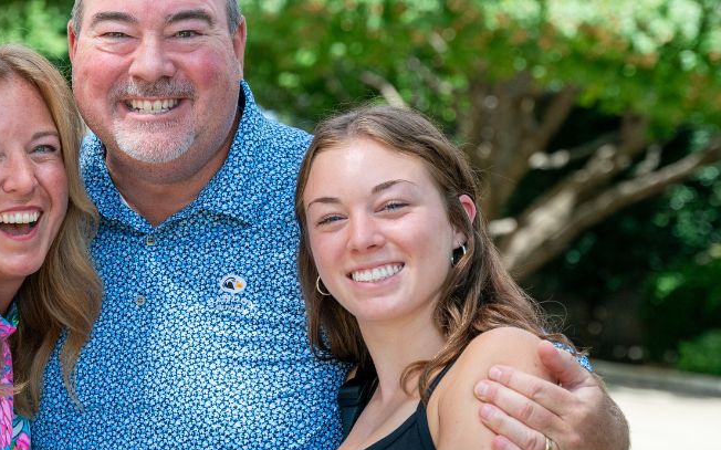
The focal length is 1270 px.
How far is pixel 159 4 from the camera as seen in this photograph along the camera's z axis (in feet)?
8.42

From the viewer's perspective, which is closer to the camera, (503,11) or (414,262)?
(414,262)

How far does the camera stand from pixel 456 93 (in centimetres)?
1390

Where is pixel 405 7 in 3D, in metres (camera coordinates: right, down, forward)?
(0.36, -1.77, 10.36)

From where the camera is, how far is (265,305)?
8.47 ft

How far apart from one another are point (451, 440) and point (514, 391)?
12 centimetres

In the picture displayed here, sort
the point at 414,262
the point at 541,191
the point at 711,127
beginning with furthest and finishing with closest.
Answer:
the point at 541,191 → the point at 711,127 → the point at 414,262

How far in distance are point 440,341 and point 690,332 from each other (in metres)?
11.9

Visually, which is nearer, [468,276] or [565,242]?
[468,276]

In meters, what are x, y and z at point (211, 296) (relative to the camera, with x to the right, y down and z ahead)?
(-0.31, 0.15, 2.59)

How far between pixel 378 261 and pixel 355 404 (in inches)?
15.4

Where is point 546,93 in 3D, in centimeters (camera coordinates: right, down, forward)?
(213, -151, 1475)

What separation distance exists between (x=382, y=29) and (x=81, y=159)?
8.05 meters

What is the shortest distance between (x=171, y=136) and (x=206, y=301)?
1.13 feet

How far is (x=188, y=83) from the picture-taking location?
2.58 metres

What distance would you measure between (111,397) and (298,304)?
420 millimetres

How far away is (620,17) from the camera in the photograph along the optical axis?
32.1ft

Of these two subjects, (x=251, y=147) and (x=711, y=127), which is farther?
(x=711, y=127)

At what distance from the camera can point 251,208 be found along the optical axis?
8.71 feet

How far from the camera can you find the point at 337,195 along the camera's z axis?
7.46ft

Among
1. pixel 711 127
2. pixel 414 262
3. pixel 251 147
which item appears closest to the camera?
pixel 414 262

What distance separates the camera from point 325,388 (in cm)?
254

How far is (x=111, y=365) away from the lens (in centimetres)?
254
